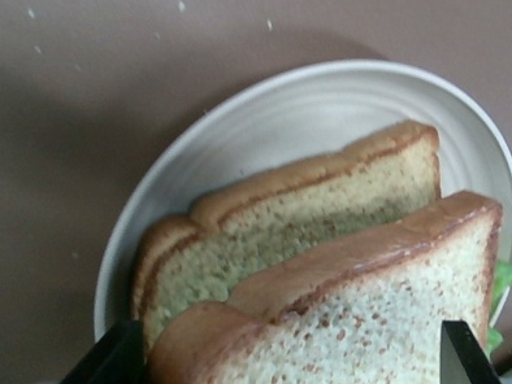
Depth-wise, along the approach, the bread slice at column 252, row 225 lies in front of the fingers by 3.5 cm.
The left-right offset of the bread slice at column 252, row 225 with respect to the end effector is 1.8 cm left.
